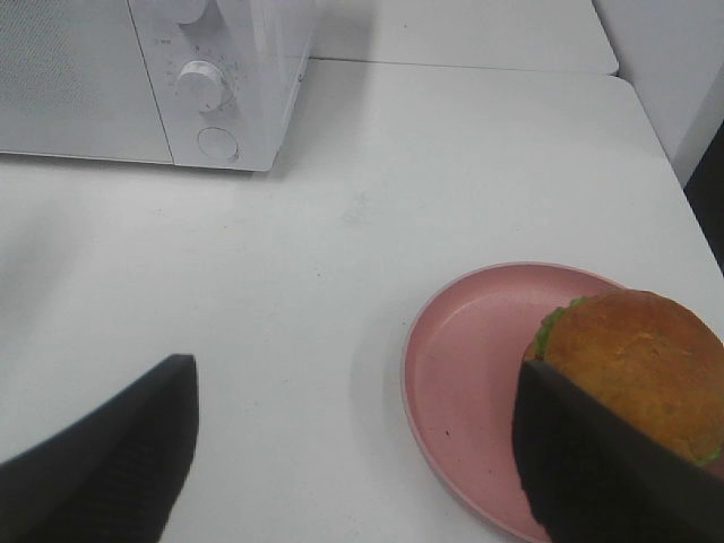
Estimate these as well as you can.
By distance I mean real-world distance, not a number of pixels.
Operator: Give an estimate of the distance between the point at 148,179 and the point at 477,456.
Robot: 38.7 cm.
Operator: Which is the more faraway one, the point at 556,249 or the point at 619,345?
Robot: The point at 556,249.
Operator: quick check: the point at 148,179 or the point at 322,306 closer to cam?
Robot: The point at 322,306.
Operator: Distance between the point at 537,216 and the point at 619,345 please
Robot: 21.8 cm.
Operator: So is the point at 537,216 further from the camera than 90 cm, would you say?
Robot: No.
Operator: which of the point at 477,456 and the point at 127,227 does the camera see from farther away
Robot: The point at 127,227.
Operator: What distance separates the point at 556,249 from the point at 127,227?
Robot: 36.9 cm.
